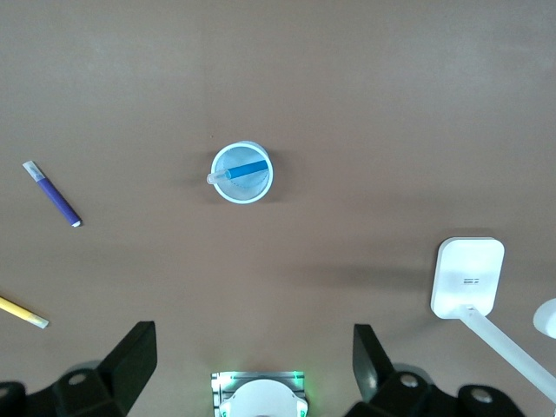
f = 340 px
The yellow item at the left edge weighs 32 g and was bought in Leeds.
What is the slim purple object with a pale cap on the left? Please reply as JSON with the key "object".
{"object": "marker pen"}
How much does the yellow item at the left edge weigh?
32 g
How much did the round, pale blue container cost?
Can't tell from the photo
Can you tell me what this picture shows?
A robot's black gripper fingers are seen above a brownish-grey surface with a pale cup that has a blue pen across it, a purple pen, part of a yellow pen and a white object with a flat base and a long arm.
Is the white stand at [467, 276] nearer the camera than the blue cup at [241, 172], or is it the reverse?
the blue cup
